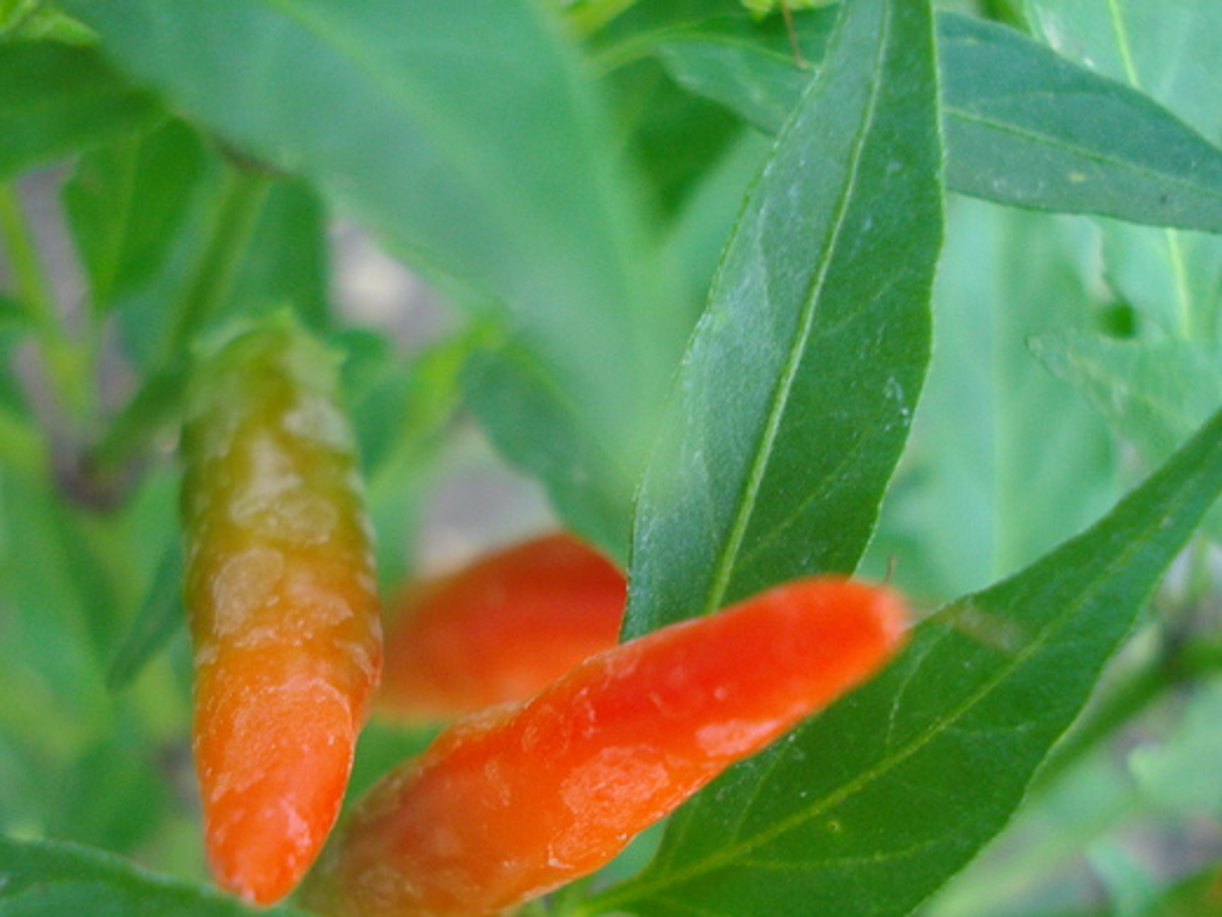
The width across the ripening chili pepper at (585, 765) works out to 0.9 cm.
